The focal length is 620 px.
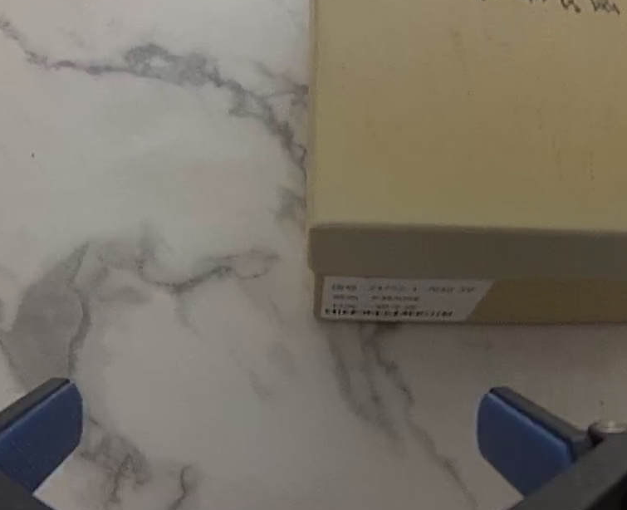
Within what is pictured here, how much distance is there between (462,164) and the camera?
24.0 cm

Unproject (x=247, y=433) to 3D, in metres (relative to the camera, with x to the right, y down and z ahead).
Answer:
(-0.033, 0.092, 0.308)

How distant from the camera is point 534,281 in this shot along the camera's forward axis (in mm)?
278

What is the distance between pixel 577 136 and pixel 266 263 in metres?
0.182

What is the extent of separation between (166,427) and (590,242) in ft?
0.735

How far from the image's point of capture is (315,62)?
0.260 meters

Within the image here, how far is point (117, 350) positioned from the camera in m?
0.323

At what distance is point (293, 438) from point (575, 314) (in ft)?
0.548

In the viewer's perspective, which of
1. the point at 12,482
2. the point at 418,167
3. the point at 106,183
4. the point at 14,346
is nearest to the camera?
the point at 12,482

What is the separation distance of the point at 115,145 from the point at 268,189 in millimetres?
105

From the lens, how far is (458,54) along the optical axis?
26.4 centimetres

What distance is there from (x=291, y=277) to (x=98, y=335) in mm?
113

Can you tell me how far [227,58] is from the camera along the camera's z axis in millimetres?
408

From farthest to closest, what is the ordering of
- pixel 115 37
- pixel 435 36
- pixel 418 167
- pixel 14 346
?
1. pixel 115 37
2. pixel 14 346
3. pixel 435 36
4. pixel 418 167

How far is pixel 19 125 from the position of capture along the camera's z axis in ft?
1.252

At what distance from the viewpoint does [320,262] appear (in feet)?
0.830

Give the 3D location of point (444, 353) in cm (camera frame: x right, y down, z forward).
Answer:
(7.2, 5.4, 32.9)

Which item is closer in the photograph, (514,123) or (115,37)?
(514,123)

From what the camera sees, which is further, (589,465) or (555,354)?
(555,354)

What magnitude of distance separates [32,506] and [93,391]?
10.22 inches

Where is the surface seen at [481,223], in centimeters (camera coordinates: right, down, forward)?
(6.4, -1.2, 23.0)

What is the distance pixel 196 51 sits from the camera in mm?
411

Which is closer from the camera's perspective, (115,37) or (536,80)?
(536,80)
